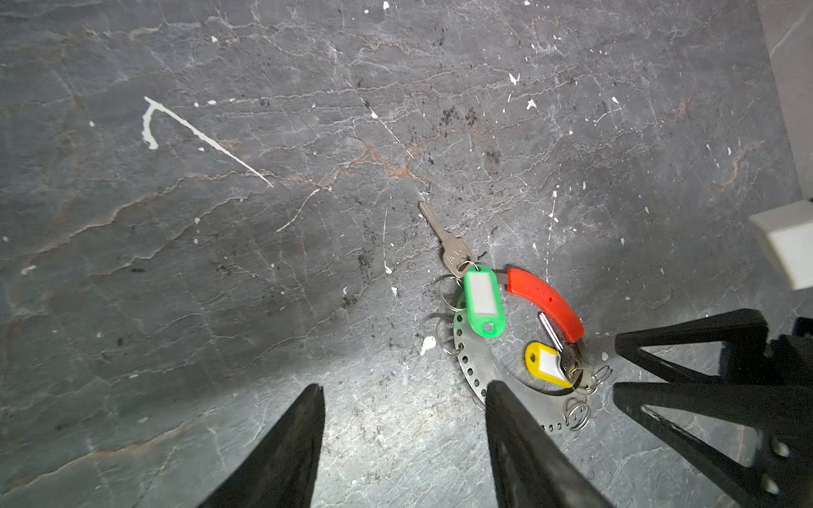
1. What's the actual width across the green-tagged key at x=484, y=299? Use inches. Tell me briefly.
0.9 in wide.
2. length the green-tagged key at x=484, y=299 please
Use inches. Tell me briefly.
About 1.8 in, I think.
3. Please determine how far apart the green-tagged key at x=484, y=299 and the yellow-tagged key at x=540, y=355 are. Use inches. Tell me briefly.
Looks like 2.8 in.
